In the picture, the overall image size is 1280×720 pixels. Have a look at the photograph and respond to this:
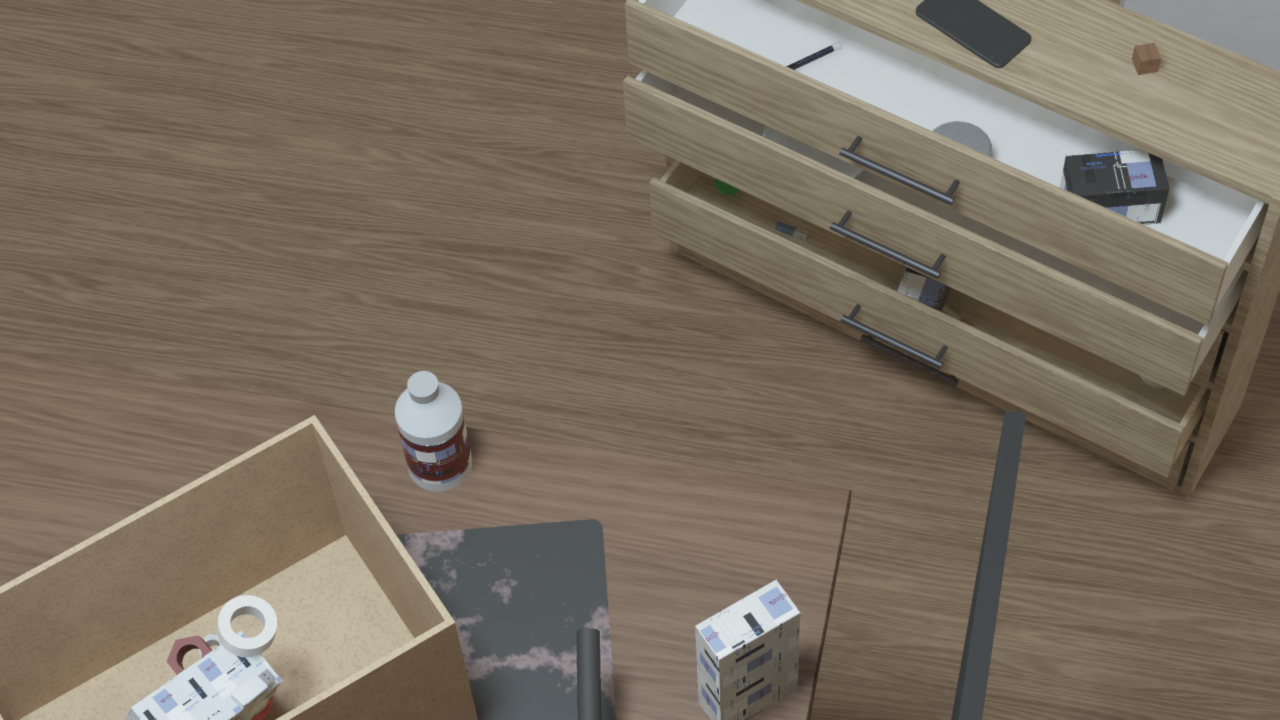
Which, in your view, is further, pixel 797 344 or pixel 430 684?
pixel 797 344

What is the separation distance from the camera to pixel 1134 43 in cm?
291.2

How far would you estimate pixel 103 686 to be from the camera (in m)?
2.27

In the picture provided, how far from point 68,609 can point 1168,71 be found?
150.9cm

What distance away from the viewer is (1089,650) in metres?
3.24

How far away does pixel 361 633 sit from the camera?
2.29m

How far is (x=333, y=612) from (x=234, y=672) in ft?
0.67

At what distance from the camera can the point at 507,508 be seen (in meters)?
2.37

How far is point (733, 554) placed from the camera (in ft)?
7.63

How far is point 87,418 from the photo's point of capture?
2.44m

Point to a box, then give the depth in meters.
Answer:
(748, 655), 2.112 meters

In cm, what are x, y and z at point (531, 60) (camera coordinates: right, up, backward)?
(-18.0, 49.7, -386.1)

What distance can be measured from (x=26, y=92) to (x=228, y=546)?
1.85 m

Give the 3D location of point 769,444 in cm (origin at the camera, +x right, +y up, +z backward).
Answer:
(19.1, -12.5, -343.9)

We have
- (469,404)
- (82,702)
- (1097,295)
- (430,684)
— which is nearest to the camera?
(430,684)

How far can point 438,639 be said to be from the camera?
2.06 meters

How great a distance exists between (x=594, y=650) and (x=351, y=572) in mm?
314

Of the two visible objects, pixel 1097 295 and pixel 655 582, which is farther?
pixel 1097 295
